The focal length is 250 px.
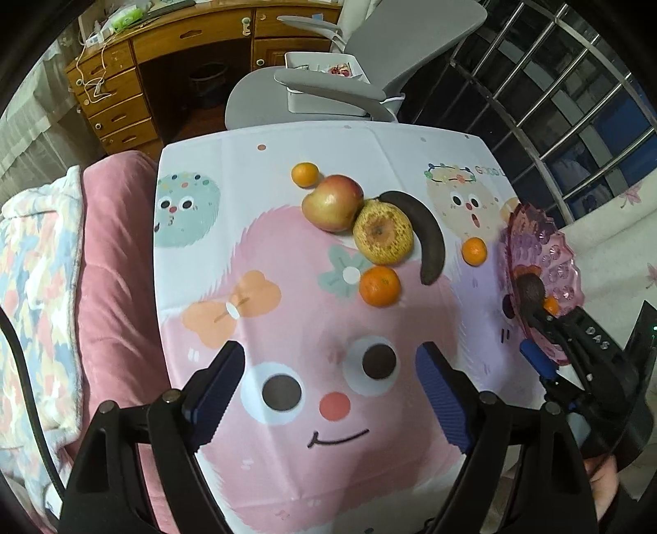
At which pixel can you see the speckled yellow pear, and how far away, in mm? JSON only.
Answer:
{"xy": [383, 235], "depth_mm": 260}

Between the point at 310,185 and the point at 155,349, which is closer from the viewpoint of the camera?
the point at 310,185

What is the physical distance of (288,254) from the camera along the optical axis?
28.6 centimetres

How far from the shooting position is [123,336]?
350mm

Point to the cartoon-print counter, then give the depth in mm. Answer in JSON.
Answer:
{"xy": [287, 452], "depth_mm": 223}

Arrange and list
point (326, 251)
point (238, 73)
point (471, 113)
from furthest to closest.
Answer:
point (238, 73) → point (471, 113) → point (326, 251)

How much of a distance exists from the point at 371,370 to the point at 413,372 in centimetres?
5.5

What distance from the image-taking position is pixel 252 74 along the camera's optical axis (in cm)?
65.9

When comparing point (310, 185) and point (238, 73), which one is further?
point (238, 73)

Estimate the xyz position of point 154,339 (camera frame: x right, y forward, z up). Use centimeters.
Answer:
(-36.0, 42.7, -12.5)

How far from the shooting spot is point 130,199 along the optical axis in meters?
0.418

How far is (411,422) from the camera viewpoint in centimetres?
25.5

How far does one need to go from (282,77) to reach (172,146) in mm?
235

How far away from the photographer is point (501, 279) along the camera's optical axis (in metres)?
0.340

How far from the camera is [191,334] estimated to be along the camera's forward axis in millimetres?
240

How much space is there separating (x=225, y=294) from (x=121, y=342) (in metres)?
0.299

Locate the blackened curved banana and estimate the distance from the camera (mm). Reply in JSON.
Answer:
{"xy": [423, 233], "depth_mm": 307}

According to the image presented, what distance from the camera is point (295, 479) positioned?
8.41 inches

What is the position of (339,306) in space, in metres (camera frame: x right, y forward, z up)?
(0.014, 0.280, -0.031)

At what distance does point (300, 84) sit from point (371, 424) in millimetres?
545
